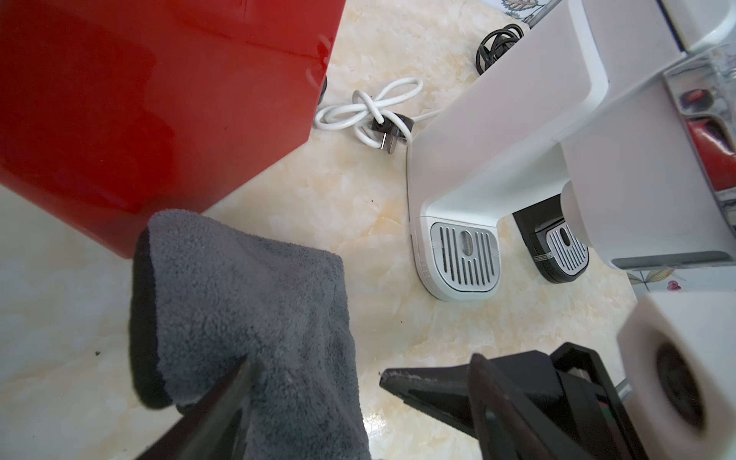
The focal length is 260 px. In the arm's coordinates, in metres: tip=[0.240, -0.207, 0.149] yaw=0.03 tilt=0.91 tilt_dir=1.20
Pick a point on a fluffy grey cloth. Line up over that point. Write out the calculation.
Fluffy grey cloth: at (211, 305)
Where the gripper would land: (290, 345)
Offset right in the image ≈ -0.054 m
Offset up in the image ≈ 0.022 m
Image right, in the arm's axes = (cos(yaw), sin(yaw)) = (cos(0.03), sin(0.03)) = (1.000, 0.030)
Image up, in the arm's axes = (-sin(yaw), cos(yaw)) = (-0.030, 1.000)
Move = offset right × image right + offset up × image up = -0.054 × (1.000, 0.030) + 0.022 × (-0.030, 1.000) = (-0.055, 0.020) m
Target = tip + move = (0.240, -0.207) + (-0.055, 0.020) = (0.185, -0.187) m
Distance to move = √((-0.055)² + 0.020²) = 0.059 m
Lined up before moving (within 0.02 m)? 0.059 ≥ 0.02, so no
